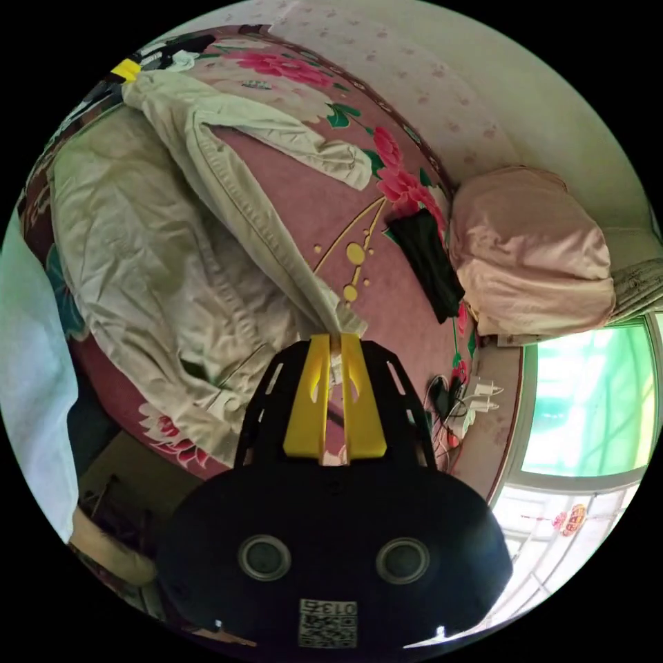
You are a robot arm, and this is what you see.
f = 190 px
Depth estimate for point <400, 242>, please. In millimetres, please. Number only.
420

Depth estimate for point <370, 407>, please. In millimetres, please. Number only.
73

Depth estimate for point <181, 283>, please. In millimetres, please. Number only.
174

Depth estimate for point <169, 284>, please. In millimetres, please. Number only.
166

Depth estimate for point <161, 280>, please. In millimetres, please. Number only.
161

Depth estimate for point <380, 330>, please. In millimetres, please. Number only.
365

